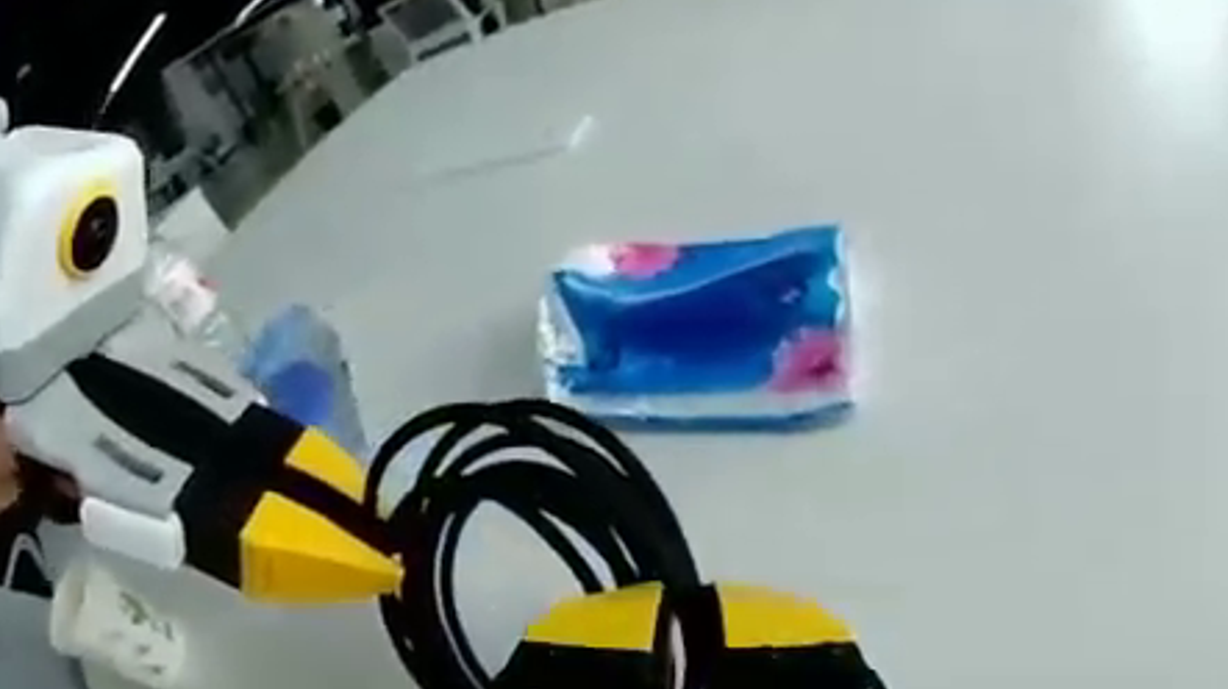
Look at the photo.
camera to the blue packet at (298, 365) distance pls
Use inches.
13.7

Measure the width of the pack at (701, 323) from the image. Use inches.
5.2

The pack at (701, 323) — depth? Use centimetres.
24.9

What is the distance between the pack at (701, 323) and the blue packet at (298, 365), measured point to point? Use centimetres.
29.4

